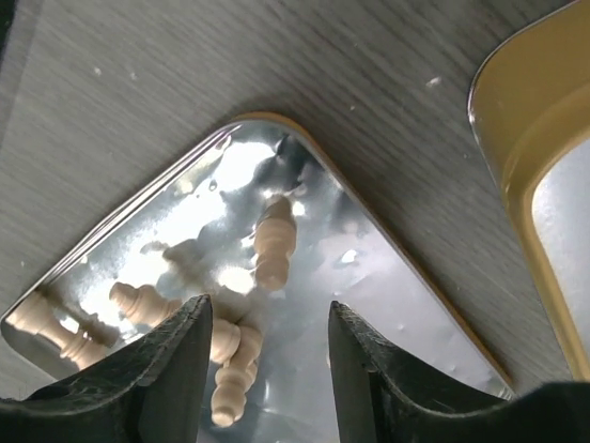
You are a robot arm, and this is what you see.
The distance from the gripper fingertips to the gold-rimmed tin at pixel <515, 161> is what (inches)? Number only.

3.3

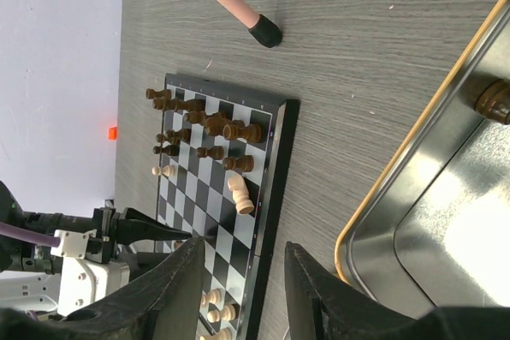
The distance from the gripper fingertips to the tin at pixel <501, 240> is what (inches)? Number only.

5.2

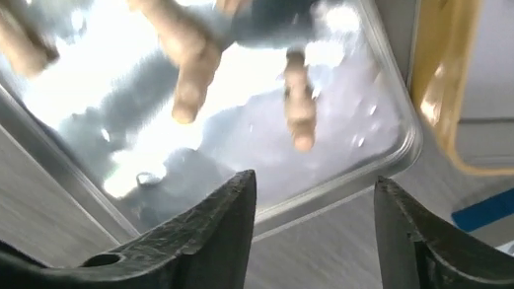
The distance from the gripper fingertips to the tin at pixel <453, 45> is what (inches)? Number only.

3.2

